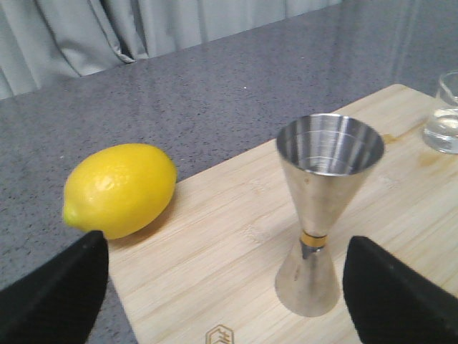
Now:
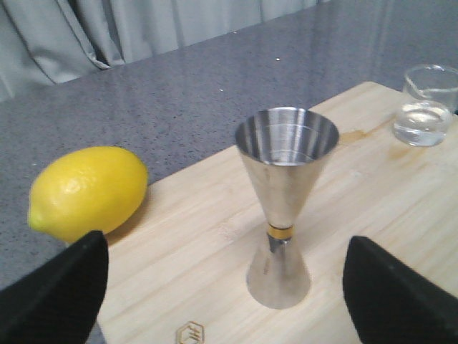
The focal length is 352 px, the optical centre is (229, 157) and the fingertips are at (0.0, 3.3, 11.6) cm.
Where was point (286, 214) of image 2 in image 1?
[323, 223]
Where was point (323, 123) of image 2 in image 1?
[368, 133]
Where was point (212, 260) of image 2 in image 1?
[240, 263]
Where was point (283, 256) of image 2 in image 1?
[314, 264]
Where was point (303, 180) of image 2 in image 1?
[344, 191]
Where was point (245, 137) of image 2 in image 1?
[286, 143]
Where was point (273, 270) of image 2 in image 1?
[304, 277]
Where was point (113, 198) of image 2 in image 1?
[145, 196]
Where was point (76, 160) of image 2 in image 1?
[109, 158]
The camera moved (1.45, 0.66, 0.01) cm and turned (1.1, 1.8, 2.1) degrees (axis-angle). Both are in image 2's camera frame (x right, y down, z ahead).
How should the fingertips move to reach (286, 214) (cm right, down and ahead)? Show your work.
Same point in image 1: (323, 223)
Lens distortion: small
Corrected for the turn = (323, 223) rotated by (-1.1, -1.8, -2.1) degrees = (314, 226)
Shift in x = 314 - 286 = 28 px
Pixels from centre = 314 - 229 = 85 px
Depth = (focal length · move right - pixels from centre · move ahead) / shift = (352 · 1.45 - 85 · 0.01) / 28 = (510.4 - 0.85) / 28 = 509.55 / 28 = 18.2 cm
Right of the camera = (x - centre x) · depth / focal length = (286 - 229) · 18.2 / 352 = 2.9 cm
Down from the camera = (y - centre y) · depth / focal length = (214 - 157) · 18.2 / 352 = 2.9 cm
From the fingertips = (right, down, depth) - fingertips = (2.9, 2.9, 18.2) - (0.0, 3.3, 11.6) = (2.9, -0.4, 6.6) cm
Between the fingers? no
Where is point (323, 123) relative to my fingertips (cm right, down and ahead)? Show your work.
Same point in image 1: (368, 133)
Lens distortion: small
Corrected for the turn = (368, 133) rotated by (-1.1, -1.8, -2.1) degrees = (354, 135)
Shift in x = 354 - 323 = 31 px
Pixels from centre = 354 - 229 = 125 px
Depth = (focal length · move right - pixels from centre · move ahead) / shift = (352 · 1.45 - 125 · 0.01) / 31 = (510.4 - 1.25) / 31 = 509.15 / 31 = 16.4 cm
Right of the camera = (x - centre x) · depth / focal length = (323 - 229) · 16.4 / 352 = 4.4 cm
Down from the camera = (y - centre y) · depth / focal length = (123 - 157) · 16.4 / 352 = -1.6 cm
From the fingertips = (right, down, depth) - fingertips = (4.4, -1.6, 16.4) - (0.0, 3.3, 11.6) = (4.4, -4.9, 4.8) cm
Between the fingers? no
